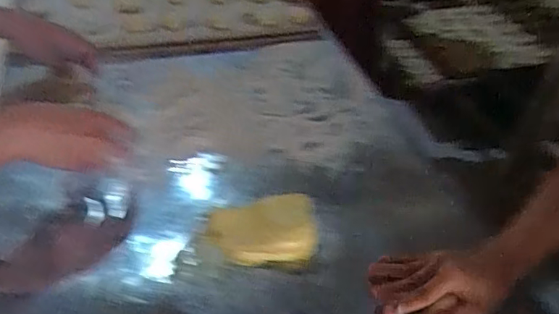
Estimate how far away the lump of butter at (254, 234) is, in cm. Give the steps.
Edges: (204, 236), (316, 222)
Physical size ≈ 13.7 cm
Size in the image = sqrt((316 - 204)^2 + (236 - 222)^2) = 113 px
Focal length ≈ 510 px
Depth = focal length * physical size / size in the image = 510 * 13.7 / 113 = 61.8 cm
